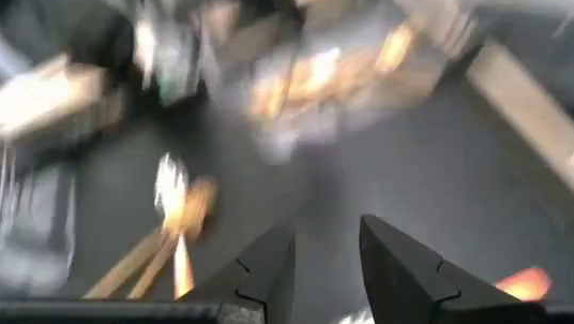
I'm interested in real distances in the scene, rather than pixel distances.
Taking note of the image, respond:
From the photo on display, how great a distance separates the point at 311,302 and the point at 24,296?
34.4cm

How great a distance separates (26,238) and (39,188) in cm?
7.1

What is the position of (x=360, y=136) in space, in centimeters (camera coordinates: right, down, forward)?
(8.7, -2.9, 40.6)

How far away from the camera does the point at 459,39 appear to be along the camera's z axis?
40.0cm

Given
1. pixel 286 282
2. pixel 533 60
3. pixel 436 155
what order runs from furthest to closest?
pixel 533 60
pixel 436 155
pixel 286 282

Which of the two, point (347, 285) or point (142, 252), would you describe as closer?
point (347, 285)

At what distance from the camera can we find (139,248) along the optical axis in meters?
0.40

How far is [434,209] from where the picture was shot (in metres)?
0.35

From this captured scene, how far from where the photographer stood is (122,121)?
0.50 m

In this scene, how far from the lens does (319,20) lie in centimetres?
49.4

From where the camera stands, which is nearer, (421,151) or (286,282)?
(286,282)

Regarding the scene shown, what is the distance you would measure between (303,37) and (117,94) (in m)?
0.29

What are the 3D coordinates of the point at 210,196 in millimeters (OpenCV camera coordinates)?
(-90, 41, 410)

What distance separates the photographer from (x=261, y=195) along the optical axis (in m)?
0.40

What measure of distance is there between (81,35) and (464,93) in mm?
421

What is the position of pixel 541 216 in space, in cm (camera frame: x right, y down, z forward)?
(24.4, 5.2, 32.2)

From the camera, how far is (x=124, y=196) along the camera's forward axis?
442 mm

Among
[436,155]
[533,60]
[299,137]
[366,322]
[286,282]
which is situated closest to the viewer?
[286,282]

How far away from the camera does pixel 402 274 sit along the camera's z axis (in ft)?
0.22

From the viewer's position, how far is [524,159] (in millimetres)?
348

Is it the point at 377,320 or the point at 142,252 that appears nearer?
the point at 377,320

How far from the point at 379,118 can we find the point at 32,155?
18.67 inches

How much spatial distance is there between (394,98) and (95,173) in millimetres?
405
